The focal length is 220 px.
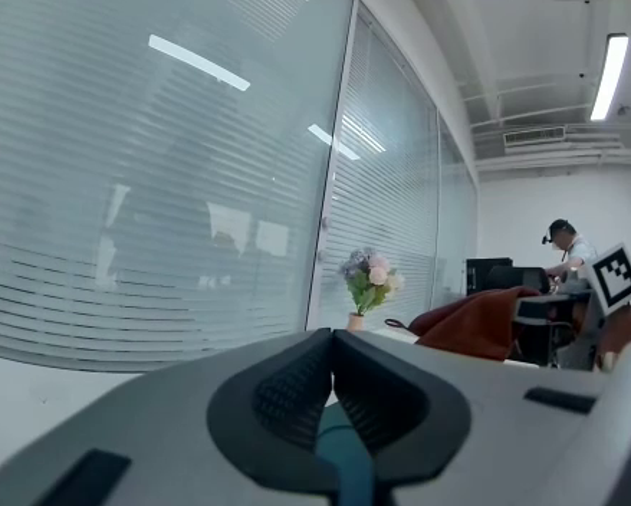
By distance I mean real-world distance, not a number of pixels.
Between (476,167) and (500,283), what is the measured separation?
8.360ft

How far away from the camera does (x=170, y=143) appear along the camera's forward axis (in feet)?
1.153

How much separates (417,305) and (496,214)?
8.809 ft

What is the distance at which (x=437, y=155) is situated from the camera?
134.6 cm

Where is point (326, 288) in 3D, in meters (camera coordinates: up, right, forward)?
(-0.109, 0.035, 0.670)

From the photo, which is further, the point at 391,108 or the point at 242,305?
the point at 391,108

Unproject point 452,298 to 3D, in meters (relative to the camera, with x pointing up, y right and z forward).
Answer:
(-0.451, 1.248, 1.794)

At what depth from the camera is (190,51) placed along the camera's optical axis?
32.0 cm

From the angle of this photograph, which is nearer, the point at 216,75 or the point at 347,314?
the point at 216,75

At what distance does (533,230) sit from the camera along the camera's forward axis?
7.272ft

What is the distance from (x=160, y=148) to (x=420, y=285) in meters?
1.323

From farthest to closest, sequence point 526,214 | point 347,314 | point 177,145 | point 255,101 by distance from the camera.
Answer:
point 526,214, point 347,314, point 255,101, point 177,145

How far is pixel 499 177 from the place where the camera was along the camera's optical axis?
2580 mm

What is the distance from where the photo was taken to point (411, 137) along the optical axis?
1033 mm

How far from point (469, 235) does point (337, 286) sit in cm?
241.2

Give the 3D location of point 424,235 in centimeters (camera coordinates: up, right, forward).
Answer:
(9.6, 65.2, 119.9)

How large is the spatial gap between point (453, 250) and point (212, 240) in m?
1.928

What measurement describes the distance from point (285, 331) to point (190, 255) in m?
0.320

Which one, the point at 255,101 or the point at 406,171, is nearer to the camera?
the point at 255,101

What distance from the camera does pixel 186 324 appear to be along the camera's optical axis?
419mm

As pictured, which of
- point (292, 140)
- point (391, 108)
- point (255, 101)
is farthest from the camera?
point (391, 108)

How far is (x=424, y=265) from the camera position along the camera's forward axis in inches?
48.39

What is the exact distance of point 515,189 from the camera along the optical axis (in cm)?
241.0
